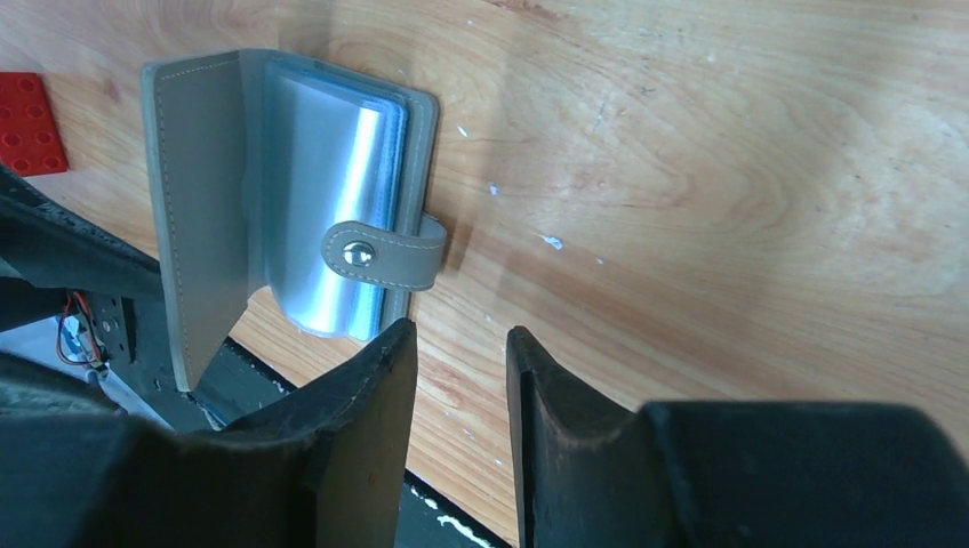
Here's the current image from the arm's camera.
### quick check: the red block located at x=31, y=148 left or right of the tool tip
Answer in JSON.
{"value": "left"}

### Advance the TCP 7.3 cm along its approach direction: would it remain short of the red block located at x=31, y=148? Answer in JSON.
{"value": true}

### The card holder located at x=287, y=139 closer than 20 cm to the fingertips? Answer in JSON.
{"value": true}

